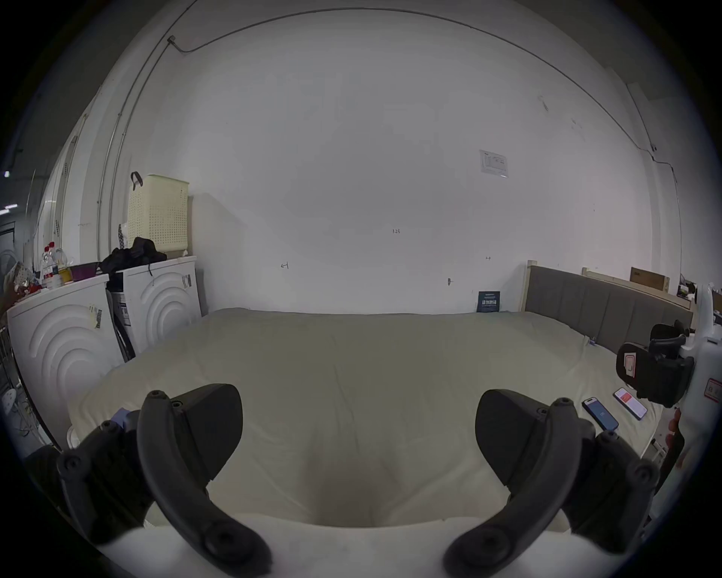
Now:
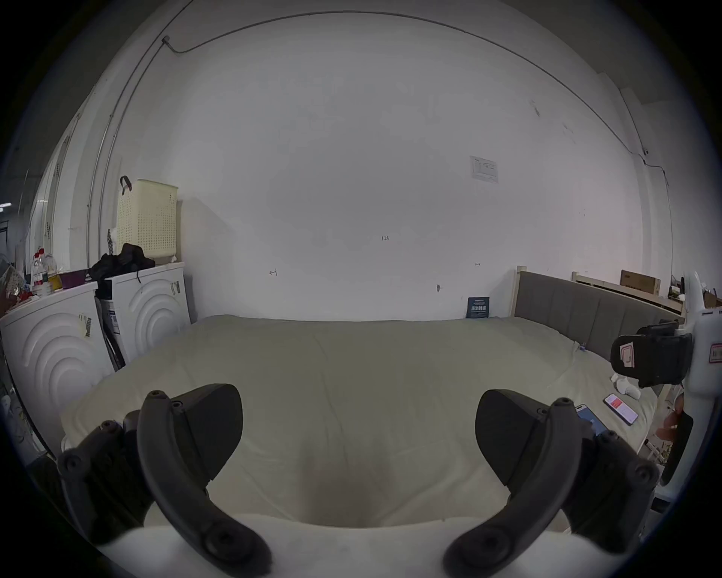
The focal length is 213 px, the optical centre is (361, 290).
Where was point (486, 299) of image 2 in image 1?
[497, 293]
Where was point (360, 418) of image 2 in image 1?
[371, 407]
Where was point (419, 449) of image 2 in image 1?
[429, 438]
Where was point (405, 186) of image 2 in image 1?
[415, 180]
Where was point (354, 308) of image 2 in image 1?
[365, 301]
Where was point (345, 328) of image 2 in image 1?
[355, 321]
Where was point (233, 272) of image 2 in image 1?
[244, 266]
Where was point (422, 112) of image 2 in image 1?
[431, 106]
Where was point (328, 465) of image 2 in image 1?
[339, 453]
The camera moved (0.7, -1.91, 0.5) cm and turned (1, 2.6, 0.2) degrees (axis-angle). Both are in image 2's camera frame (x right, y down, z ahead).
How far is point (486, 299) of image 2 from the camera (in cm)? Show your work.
Match in image 1: (497, 293)
Lens distortion: too large to triangulate
Depth ≈ 128.4 cm
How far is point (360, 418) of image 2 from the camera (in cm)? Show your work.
Match in image 1: (371, 407)
Lens distortion: too large to triangulate
Depth ≈ 46.4 cm
